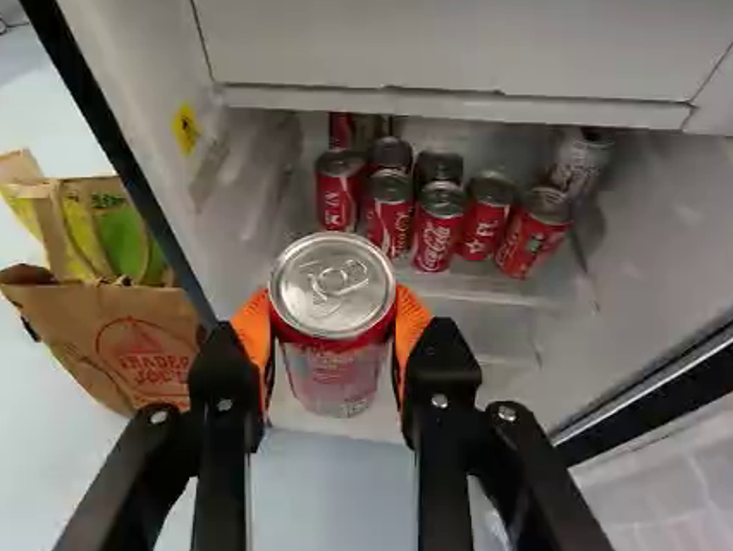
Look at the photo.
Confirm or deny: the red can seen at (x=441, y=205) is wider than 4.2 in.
No.

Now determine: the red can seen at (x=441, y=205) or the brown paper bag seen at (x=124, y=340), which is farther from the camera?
The brown paper bag.

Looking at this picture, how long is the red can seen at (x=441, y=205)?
4.1 in.

